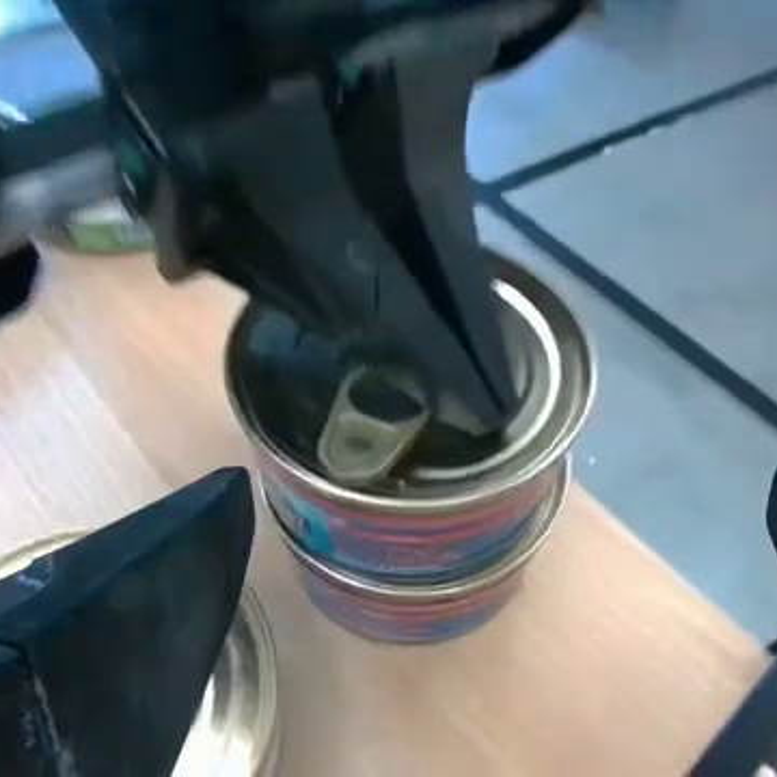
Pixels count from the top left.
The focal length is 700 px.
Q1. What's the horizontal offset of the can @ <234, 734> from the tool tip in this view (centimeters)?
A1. 6.9 cm left

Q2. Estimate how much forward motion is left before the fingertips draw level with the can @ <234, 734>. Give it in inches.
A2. About 1.5 in

